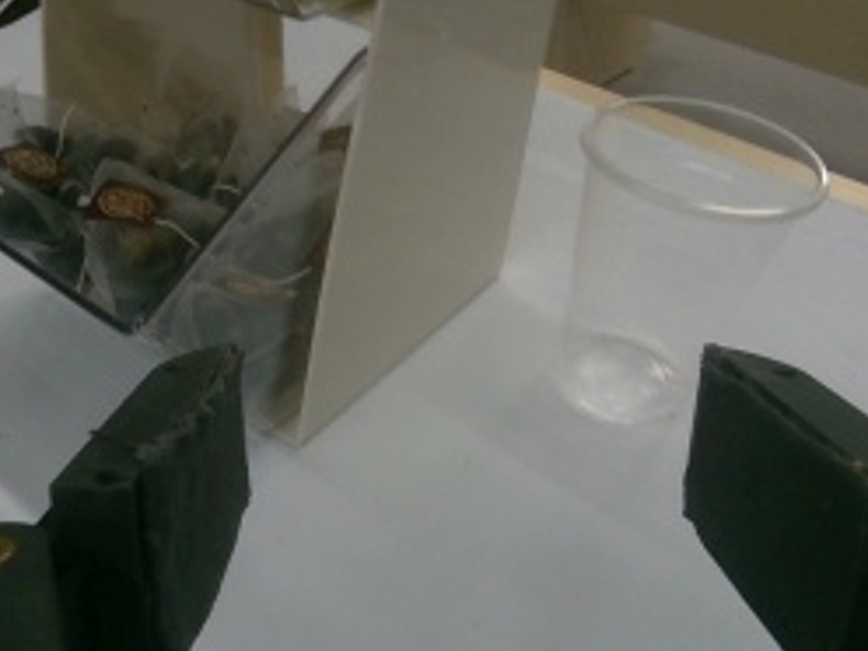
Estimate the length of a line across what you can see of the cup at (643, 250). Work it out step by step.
Real span ≈ 10.8 cm
Endpoints: (554, 383), (741, 108)
Apparent span = √((741 − 554)² + (383 − 108)²) = 333 px
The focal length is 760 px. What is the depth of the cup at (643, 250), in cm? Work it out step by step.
Distance from the camera = focal length × real span / apparent span = 760 × 10.8 / 333 = 24.6 cm
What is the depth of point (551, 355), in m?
0.29
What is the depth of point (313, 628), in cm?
20.3
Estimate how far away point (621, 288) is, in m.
0.23
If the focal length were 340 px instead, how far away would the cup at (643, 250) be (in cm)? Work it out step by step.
Distance from the camera = focal length × real span / apparent span = 340 × 10.8 / 333 = 11.0 cm
